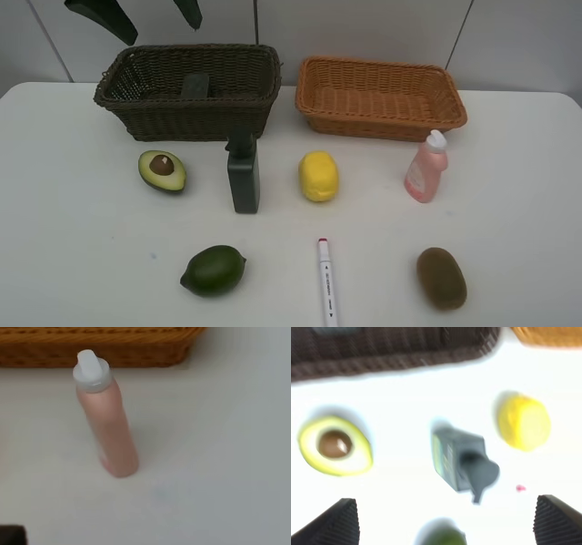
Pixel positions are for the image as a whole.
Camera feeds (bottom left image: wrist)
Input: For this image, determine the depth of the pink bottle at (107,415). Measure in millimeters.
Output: 403 mm
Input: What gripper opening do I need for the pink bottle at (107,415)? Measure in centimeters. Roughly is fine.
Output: 3 cm
